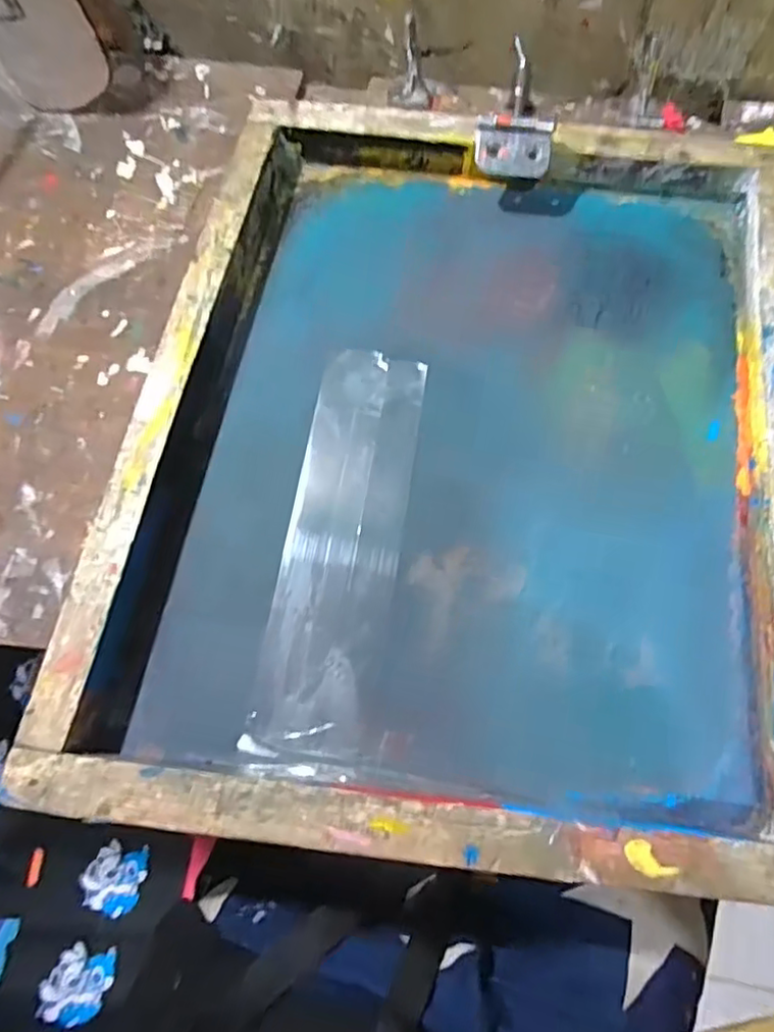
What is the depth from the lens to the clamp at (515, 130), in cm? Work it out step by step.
Edge pixels: (518, 34), (502, 180)
Real size across the view ≈ 12.3 cm
Size in pixels = √((518 - 502)² + (180 - 34)²) = 147 px
Focal length ≈ 630 px
Distance from the camera = focal length · real size / size in pixels = 630 · 12.3 / 147 = 52.7 cm
